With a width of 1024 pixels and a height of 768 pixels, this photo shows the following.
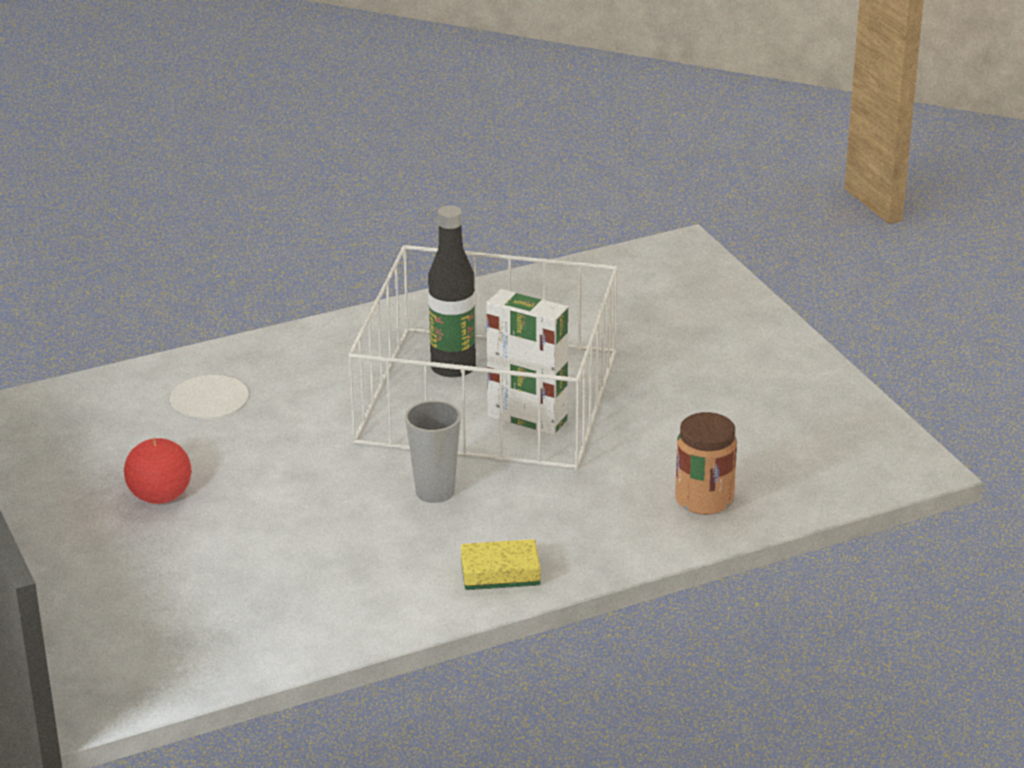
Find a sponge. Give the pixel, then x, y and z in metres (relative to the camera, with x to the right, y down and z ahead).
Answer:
[500, 564], at (-0.013, 0.207, 2.675)

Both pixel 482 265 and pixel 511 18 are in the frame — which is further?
pixel 511 18

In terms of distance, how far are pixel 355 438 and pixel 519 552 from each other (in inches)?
13.16

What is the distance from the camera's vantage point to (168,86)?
5794 mm

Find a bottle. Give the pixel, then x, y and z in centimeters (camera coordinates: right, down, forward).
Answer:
(451, 299), at (-7.8, -10.8, 299.4)

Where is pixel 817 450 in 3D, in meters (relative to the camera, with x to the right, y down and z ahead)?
(0.381, 0.083, 2.912)

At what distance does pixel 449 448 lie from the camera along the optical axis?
9.117ft

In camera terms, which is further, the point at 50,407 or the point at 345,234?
the point at 345,234

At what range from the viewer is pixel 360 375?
2.93m

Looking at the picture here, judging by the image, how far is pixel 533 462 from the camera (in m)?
2.89

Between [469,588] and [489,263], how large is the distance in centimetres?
242.0

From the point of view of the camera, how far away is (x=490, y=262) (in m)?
5.05

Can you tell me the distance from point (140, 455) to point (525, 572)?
49.1 centimetres

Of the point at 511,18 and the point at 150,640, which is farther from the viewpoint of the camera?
the point at 511,18

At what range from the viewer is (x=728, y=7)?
18.899 feet

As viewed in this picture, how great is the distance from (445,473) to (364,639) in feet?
0.91

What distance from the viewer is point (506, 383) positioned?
9.638 feet

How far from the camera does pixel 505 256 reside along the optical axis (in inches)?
120.45

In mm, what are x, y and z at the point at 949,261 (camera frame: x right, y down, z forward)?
(944, -264, 5041)
